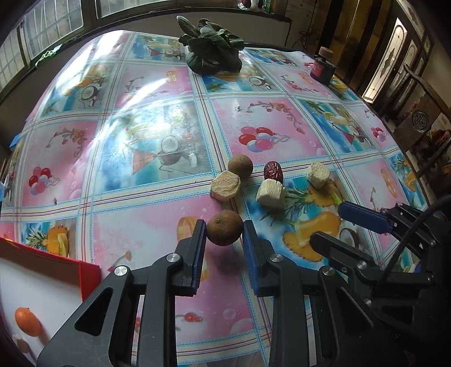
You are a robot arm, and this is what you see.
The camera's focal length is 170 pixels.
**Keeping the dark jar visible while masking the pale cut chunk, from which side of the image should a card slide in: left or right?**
left

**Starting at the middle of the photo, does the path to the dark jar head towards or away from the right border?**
towards

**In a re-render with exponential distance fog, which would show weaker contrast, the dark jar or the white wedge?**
the dark jar

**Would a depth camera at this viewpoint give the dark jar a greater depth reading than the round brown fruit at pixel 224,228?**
yes

